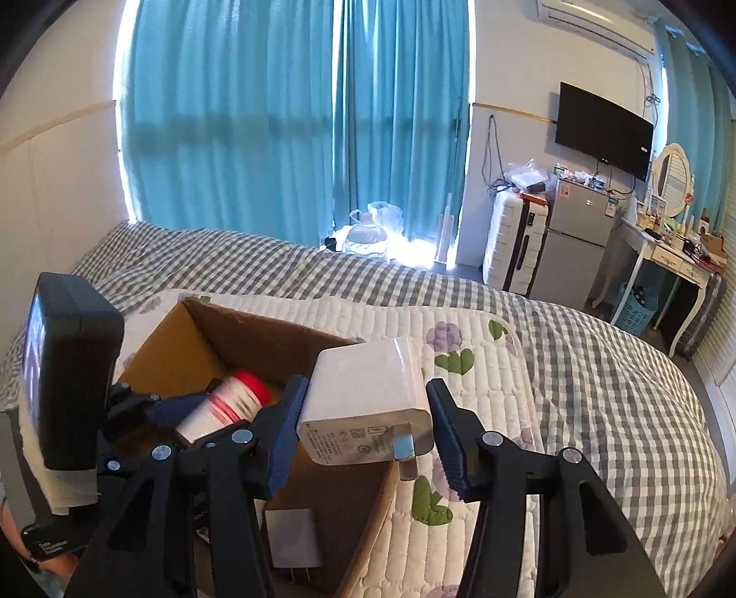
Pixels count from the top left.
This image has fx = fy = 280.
Between the white charger plug at (368, 396) and the small white adapter at (292, 541), the greater distance from the camera belongs to the small white adapter.
The range from the camera to the checked bedspread at (598, 368) is 26 centimetres.
The white charger plug at (368, 396) and the small white adapter at (292, 541) are 17 centimetres apart.
Between the spot at (447, 534) and the spot at (322, 314), the lens is nearest to the spot at (447, 534).
